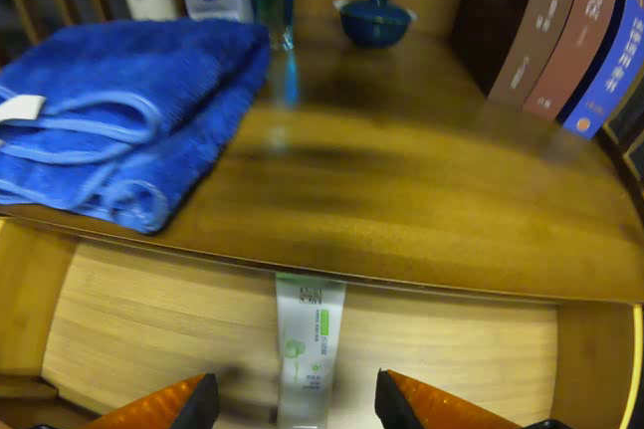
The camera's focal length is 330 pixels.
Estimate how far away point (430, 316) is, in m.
0.216
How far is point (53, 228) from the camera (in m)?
0.158
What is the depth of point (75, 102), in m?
0.125
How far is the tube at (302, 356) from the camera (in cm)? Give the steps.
True size ≈ 3.7 cm
Edges: (278, 354), (336, 361)
Size in pixels = √((336 − 278)² + (361 − 354)²) = 58 px
Depth = focal length × true size / size in pixels = 330 × 3.7 / 58 = 21.1 cm
